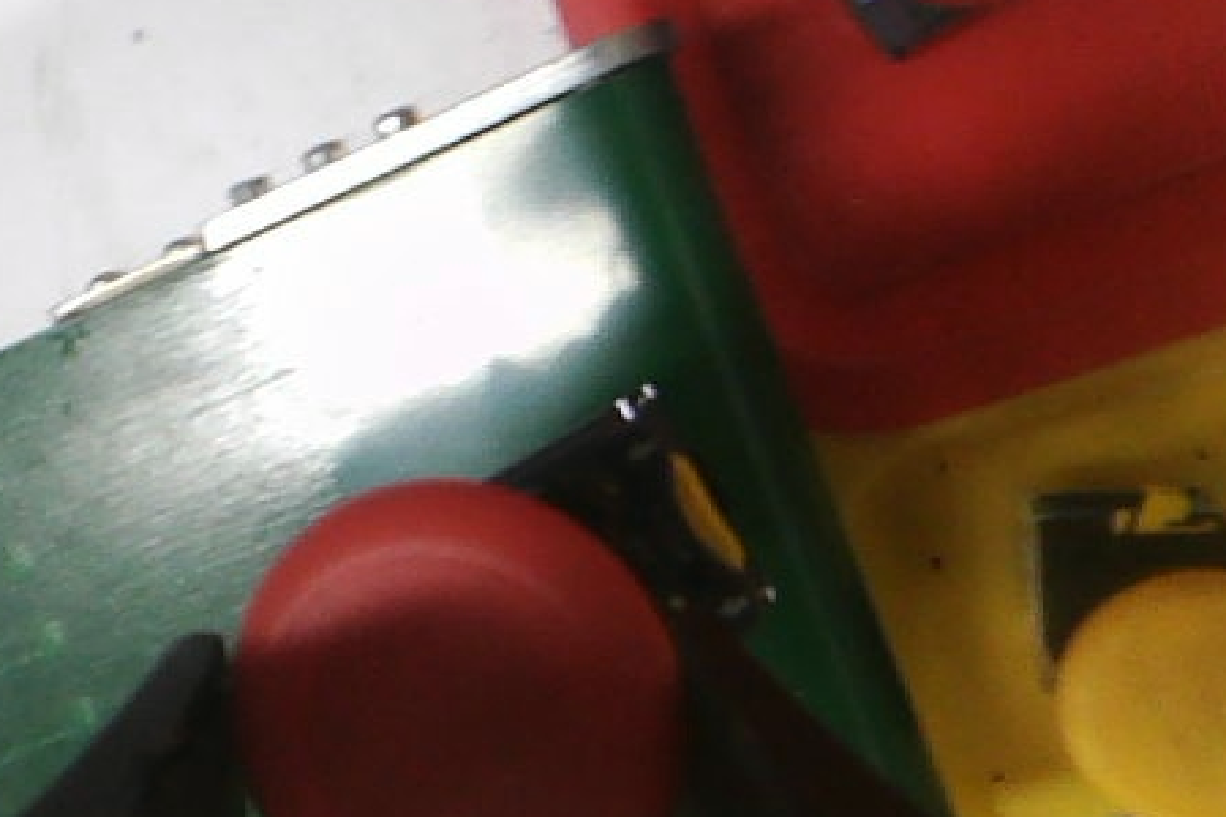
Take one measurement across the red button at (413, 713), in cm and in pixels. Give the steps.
Real size: about 3.5 cm
Opposite edges: (238, 713), (679, 713)
Apparent size = 679 - 238 = 441 px
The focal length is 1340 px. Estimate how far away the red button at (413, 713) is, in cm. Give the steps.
Distance from the camera = focal length * real size / apparent size = 1340 * 3.5 / 441 = 10.6 cm
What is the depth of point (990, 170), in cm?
25.3
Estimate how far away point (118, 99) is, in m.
0.299
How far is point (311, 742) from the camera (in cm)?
10.7
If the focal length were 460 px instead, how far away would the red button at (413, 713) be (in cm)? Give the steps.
Distance from the camera = focal length * real size / apparent size = 460 * 3.5 / 441 = 3.7 cm
